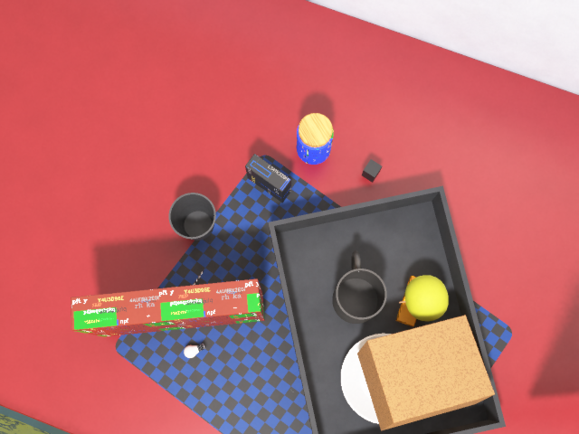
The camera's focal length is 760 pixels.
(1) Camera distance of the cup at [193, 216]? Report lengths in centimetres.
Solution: 134
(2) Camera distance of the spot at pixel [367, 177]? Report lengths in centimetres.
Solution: 134
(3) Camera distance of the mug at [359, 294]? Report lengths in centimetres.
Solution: 131
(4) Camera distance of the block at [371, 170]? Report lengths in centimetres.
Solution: 132
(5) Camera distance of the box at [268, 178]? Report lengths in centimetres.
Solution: 127
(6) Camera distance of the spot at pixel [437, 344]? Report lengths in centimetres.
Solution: 118
